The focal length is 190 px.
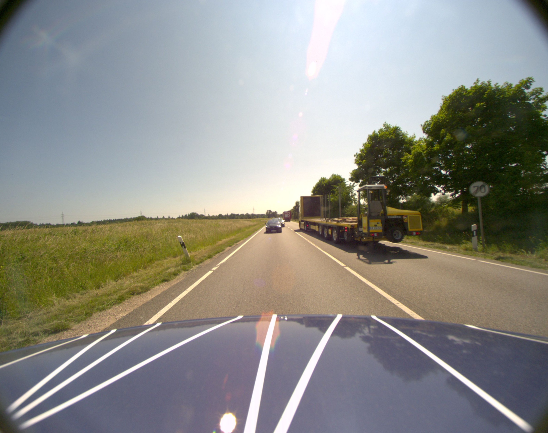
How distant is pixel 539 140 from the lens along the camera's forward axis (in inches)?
404

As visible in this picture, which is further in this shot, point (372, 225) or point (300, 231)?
point (300, 231)

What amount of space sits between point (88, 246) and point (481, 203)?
19.9 m

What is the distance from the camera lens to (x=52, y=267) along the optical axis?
6.25 metres

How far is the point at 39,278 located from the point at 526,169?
18561mm

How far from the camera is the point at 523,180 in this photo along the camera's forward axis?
922cm

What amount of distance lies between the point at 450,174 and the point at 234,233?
60.0ft

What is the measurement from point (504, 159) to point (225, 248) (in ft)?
51.6

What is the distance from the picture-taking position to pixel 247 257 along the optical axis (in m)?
8.30

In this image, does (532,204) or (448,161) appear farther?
(448,161)

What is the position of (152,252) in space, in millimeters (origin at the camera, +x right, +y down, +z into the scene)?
(-4973, 1384, 7819)

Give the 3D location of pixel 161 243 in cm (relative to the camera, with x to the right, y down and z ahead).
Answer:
(-577, 124, 980)

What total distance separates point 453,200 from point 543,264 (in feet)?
30.3

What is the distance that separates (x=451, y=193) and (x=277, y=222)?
48.4 ft

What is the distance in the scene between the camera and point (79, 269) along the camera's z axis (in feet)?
18.4

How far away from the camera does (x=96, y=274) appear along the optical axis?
17.9 ft

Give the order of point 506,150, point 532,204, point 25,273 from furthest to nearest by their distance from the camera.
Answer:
point 506,150
point 532,204
point 25,273

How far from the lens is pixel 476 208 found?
456 inches

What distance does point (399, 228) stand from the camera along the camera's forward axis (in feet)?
18.7

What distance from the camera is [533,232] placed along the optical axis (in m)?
8.76

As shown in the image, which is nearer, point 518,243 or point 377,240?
point 377,240

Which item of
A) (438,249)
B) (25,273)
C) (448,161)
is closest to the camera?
(25,273)

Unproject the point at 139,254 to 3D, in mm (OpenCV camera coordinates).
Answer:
(-5324, 1416, 7578)
